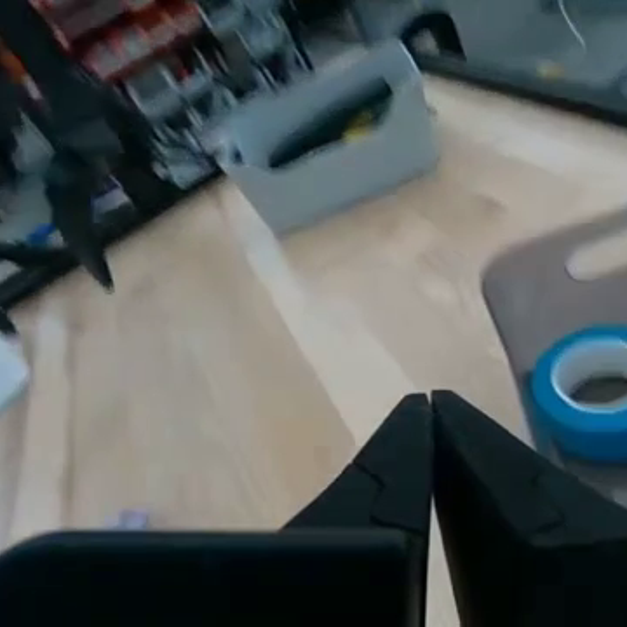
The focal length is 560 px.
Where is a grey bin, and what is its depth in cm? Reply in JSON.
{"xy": [352, 171], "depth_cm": 50.3}
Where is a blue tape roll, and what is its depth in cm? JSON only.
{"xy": [615, 432], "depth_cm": 23.4}
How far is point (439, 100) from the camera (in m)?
0.623
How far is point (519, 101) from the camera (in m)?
0.541
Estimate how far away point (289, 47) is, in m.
2.195
